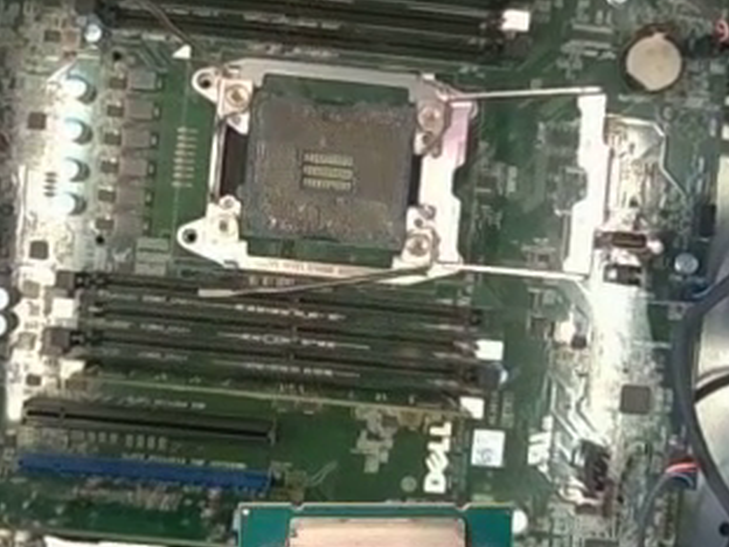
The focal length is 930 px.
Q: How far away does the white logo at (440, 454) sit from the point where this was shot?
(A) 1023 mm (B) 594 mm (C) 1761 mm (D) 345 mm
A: D
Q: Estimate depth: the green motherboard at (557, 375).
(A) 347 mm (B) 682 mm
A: A
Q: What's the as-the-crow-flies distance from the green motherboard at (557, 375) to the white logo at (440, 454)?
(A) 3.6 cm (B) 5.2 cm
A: B
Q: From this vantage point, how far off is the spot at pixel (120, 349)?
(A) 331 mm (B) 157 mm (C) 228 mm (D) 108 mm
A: A
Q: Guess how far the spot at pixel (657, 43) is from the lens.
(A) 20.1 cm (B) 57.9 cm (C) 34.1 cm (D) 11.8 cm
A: C
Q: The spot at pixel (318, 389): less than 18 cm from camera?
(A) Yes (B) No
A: B
